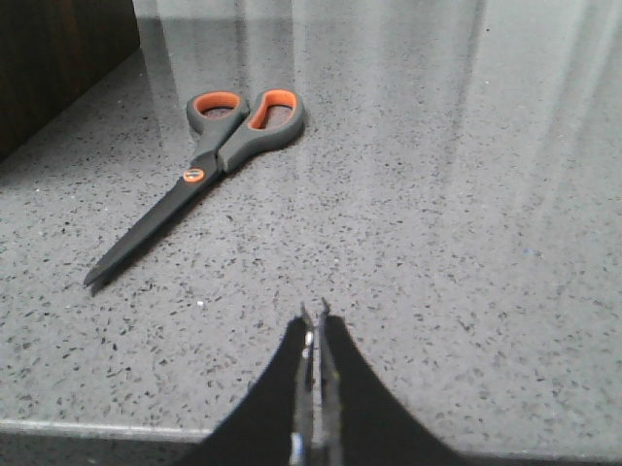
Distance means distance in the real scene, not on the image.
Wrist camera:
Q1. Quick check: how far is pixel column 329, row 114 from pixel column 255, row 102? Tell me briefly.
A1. My estimate is 2.1 inches.

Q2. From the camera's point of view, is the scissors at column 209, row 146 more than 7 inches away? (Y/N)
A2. Y.

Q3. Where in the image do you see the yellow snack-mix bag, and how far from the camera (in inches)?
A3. I don't see any yellow snack-mix bag in this image.

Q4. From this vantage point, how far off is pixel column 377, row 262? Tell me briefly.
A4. About 8.4 inches from the camera.

